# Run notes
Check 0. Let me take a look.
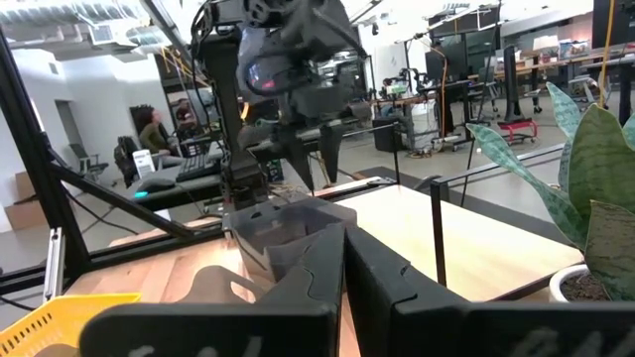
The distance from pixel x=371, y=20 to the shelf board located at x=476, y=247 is 4.69m.
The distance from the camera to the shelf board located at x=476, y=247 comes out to 0.42m.
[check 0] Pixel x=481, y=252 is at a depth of 0.41m.
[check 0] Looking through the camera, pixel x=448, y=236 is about 0.47m away.
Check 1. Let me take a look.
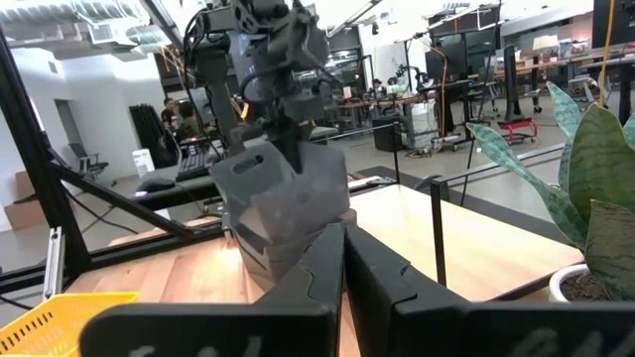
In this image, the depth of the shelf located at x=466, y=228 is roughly 0.48m.
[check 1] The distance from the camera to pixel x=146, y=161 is 3.22m.
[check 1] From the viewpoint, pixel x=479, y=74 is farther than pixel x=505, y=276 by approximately 3.27m.
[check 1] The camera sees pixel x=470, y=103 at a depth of 3.65m.
